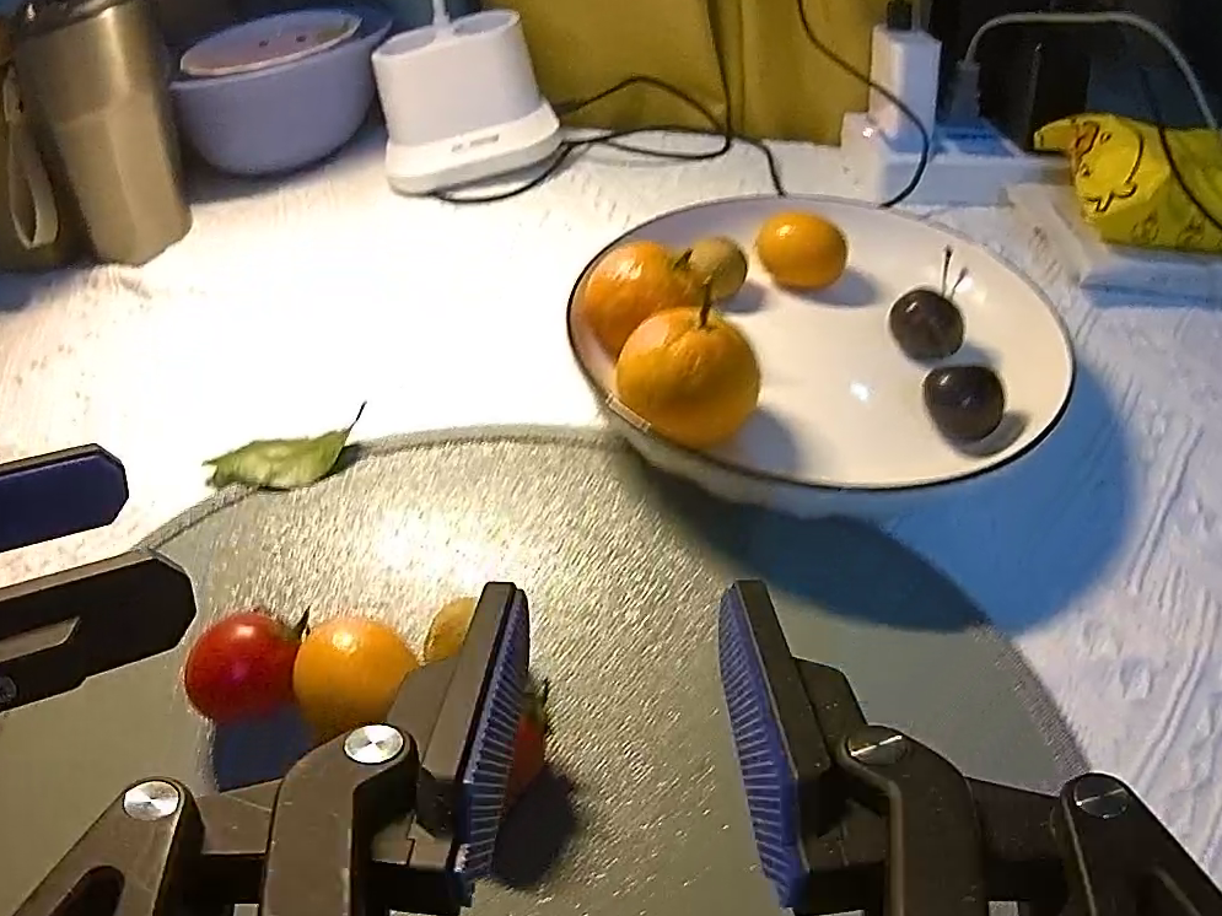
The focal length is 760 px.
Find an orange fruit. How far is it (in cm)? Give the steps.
Location: (800, 246)
Opposite edges: (757, 251), (848, 251)
Span in the image = 848 - 757 = 91 px
Real span ≈ 3.7 cm
Depth = focal length × real span / span in the image = 760 × 3.7 / 91 = 30.9 cm
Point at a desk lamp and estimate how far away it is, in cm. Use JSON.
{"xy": [464, 108], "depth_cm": 41.5}
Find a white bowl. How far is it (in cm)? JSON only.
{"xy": [840, 435], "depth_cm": 23.9}
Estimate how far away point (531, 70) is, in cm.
42.9
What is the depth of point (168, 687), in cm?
17.8
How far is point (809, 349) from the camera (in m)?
0.28
